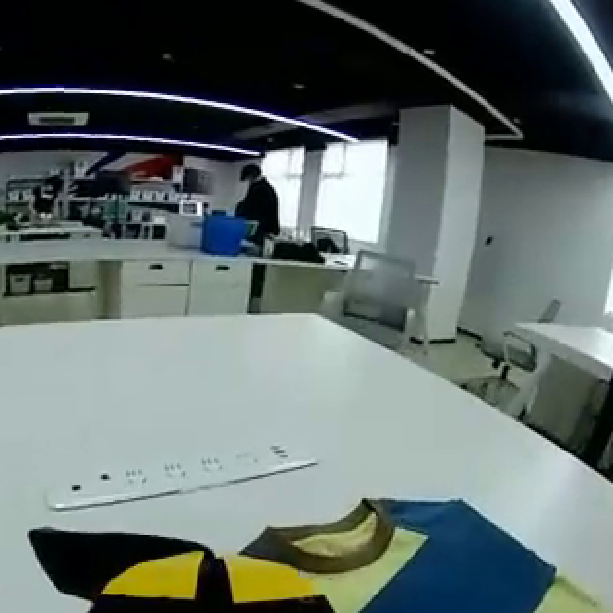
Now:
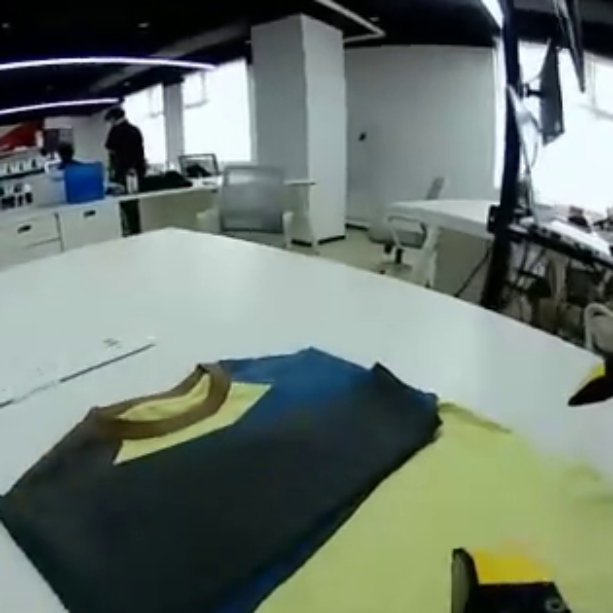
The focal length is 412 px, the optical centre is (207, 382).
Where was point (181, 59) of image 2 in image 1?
[327, 127]
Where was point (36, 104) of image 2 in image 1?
[179, 139]
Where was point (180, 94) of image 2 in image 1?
[319, 161]
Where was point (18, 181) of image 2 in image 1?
[147, 210]
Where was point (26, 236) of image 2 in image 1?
[156, 274]
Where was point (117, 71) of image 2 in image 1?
[263, 125]
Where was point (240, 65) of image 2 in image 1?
[382, 144]
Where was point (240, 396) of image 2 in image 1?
[402, 543]
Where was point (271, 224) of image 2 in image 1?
[392, 317]
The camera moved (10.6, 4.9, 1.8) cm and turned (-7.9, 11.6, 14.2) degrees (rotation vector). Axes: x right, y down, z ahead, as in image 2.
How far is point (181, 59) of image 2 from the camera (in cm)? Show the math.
Match in image 1: (327, 127)
Lens distortion: too large to triangulate
Depth by eye ≈ 431.1 cm
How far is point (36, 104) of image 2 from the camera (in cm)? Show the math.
Match in image 1: (179, 139)
Lens distortion: too large to triangulate
Depth by eye ≈ 494.4 cm
